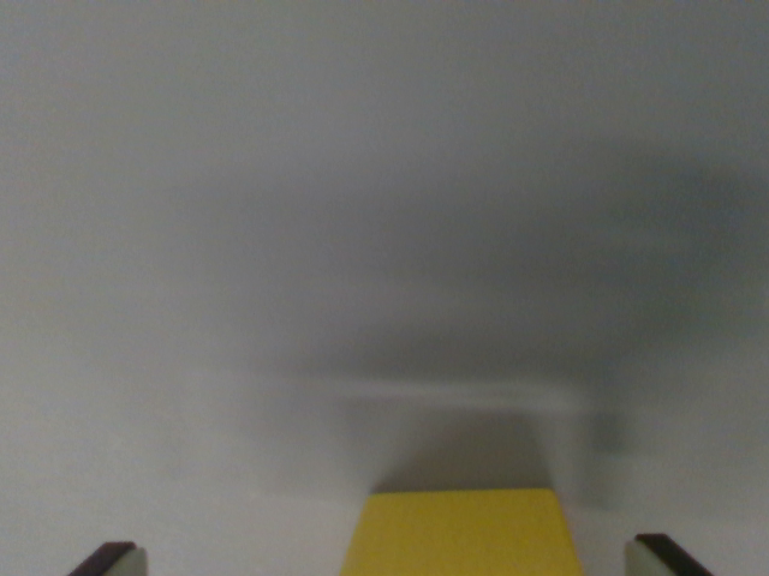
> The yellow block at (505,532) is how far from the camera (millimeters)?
146
